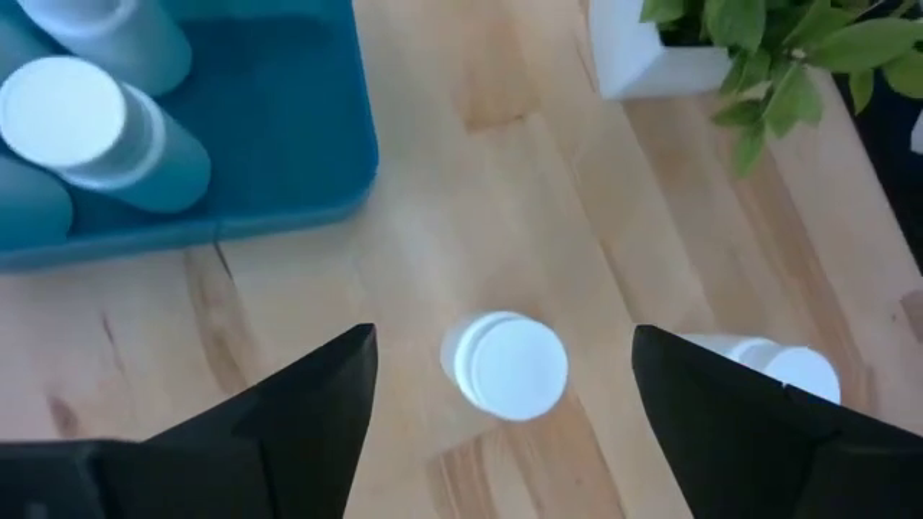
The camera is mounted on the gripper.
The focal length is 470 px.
[request] Of the two ends of the x-interval covering the white cap @ (x=508, y=369) and the bottle @ (x=84, y=127), which, right or left, is set by the bottle @ (x=84, y=127)? Format: JSON
[reply] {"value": "left"}
[request] If a strip of tape covers one side edge of the picture far enough to hide the bottle @ (x=84, y=127) but not the white cap @ (x=508, y=369), which edge is it on: right or left? Format: JSON
[reply] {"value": "left"}
